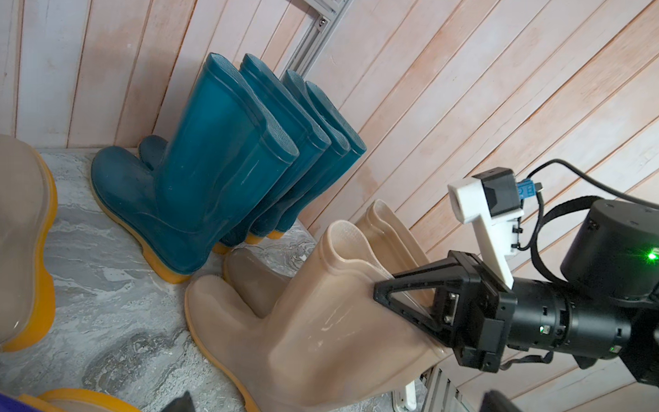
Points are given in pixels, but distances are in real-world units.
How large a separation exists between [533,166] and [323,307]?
52.8 cm

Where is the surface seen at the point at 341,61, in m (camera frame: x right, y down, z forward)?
(0.029, -0.304, 0.726)

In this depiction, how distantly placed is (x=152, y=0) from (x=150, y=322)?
0.420 meters

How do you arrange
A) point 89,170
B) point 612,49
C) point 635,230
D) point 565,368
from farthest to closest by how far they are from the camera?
point 565,368 → point 612,49 → point 89,170 → point 635,230

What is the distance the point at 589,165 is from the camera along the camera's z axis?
552mm

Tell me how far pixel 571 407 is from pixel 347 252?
70.3 cm

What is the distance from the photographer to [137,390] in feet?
1.106

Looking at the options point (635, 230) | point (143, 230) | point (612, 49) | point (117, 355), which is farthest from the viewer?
point (612, 49)

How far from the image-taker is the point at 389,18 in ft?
2.191

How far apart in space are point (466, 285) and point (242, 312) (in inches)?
12.01

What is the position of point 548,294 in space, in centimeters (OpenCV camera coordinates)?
(18.1, 6.9, 24.4)

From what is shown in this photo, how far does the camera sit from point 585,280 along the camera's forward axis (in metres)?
0.240

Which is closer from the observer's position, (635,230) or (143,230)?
(635,230)

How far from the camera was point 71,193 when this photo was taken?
44.3 centimetres

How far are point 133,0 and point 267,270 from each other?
403mm

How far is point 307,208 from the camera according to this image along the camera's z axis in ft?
2.727

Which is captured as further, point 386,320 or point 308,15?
point 308,15

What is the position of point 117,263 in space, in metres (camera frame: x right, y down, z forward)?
(-0.284, 0.074, 0.415)

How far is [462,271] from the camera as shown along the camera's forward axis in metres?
0.255

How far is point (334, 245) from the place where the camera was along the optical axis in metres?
0.276

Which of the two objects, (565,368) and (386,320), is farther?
(565,368)

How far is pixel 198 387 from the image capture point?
0.376 m

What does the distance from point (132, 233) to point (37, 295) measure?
0.513ft
